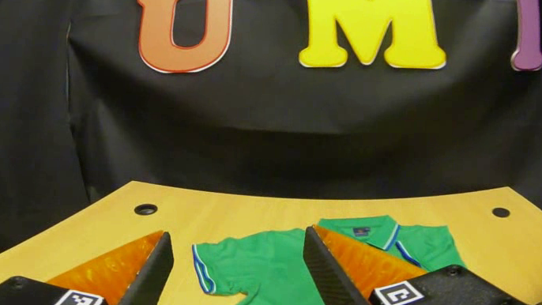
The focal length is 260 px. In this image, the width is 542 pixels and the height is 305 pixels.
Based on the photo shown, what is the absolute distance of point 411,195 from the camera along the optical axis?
53.5 cm

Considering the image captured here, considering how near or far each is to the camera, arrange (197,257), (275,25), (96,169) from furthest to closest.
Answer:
(96,169)
(275,25)
(197,257)

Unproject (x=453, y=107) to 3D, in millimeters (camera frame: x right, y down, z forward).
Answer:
(398, -91, 436)

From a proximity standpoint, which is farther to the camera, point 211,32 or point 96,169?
point 96,169

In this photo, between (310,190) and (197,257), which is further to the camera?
(310,190)

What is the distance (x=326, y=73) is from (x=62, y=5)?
32.33 inches

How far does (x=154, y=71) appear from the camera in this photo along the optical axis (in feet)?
1.841

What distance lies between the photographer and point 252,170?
0.604 m

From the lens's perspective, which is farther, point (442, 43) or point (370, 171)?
point (370, 171)

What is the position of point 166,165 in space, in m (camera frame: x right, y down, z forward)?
(-0.287, 0.048, 0.660)

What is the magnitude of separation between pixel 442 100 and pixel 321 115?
270 mm

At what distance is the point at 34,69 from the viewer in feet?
1.501

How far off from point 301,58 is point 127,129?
52.0 centimetres

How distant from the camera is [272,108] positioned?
53.2cm

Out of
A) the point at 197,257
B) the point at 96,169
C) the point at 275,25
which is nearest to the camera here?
the point at 197,257

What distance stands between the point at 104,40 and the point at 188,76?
0.319 m

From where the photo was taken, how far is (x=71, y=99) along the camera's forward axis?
2.037 ft

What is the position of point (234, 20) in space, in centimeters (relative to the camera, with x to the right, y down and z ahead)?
(-7.7, -32.7, 48.4)

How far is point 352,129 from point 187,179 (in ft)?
1.468

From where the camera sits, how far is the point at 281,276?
0.987 ft

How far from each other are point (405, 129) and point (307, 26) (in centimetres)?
31.7

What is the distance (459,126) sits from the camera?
1.480 ft

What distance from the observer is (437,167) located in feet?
1.629
